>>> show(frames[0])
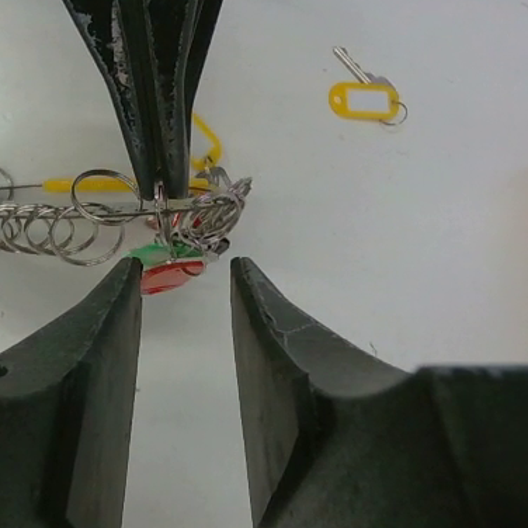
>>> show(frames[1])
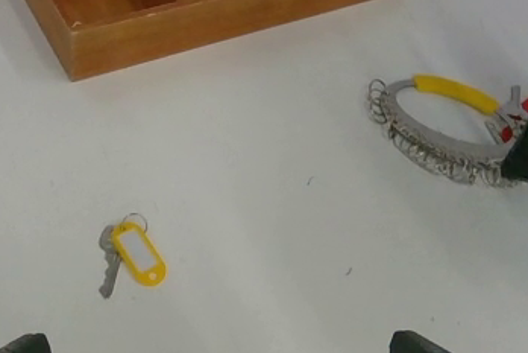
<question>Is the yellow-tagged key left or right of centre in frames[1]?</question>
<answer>Left.</answer>
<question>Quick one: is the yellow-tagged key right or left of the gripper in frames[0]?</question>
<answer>Right.</answer>
